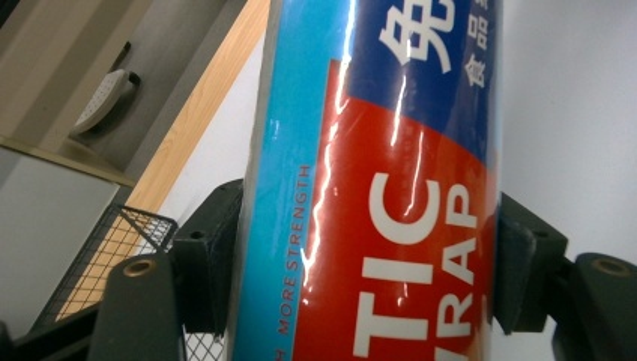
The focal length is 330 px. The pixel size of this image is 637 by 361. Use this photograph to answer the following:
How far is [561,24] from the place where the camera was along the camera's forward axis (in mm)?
255

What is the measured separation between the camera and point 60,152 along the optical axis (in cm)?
121.2

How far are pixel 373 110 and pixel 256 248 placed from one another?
3.7 cm

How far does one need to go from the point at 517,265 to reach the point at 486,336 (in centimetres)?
1.7

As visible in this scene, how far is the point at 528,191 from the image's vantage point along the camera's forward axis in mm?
228

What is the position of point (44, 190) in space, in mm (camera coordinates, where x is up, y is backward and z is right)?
(-33, -1103, -937)

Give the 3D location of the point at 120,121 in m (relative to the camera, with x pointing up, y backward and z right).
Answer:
(0.287, -1.562, -0.953)

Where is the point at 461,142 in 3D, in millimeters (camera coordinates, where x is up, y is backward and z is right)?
(8, -69, 30)

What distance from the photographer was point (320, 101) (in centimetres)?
6.7

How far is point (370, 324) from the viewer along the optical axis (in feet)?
0.198

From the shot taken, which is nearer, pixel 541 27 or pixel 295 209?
pixel 295 209

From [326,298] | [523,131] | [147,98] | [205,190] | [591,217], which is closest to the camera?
[326,298]

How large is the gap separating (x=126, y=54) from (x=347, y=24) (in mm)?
2076

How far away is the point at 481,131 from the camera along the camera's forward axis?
72 mm

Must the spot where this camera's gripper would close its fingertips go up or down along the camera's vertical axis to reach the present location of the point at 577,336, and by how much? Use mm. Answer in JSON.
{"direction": "down", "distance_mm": 23}

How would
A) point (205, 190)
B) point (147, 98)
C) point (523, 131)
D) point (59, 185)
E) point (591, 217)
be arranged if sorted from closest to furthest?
point (591, 217)
point (523, 131)
point (205, 190)
point (59, 185)
point (147, 98)

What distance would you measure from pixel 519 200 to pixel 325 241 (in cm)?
21.7

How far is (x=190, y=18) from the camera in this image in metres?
1.581

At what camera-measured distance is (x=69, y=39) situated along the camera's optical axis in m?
1.081

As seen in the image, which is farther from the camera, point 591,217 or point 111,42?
point 111,42

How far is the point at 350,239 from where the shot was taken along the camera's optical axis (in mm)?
62

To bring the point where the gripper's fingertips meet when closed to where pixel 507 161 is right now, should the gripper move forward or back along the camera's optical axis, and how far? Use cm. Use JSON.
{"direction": "forward", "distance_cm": 12.6}

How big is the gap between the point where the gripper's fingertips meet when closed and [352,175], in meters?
0.051

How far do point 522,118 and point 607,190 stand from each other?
0.072m

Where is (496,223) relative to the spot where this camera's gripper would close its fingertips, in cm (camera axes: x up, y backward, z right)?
(-0.3, 3.7, 3.3)

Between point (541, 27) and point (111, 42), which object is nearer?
point (541, 27)

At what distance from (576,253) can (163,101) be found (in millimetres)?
1570
